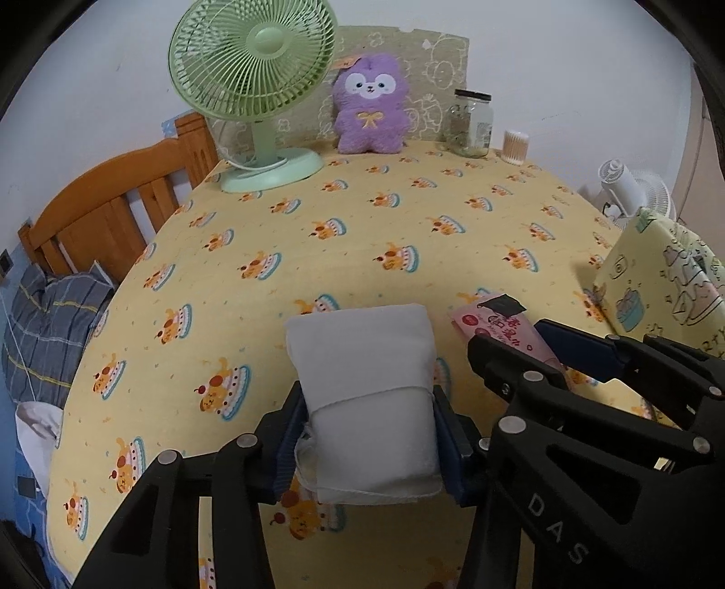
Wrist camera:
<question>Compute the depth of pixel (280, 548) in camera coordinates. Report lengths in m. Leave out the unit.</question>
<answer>0.09</answer>
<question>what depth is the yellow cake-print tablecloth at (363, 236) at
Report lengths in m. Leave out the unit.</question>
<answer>0.25</answer>
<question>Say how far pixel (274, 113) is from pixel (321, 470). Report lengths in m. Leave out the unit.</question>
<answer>0.38</answer>
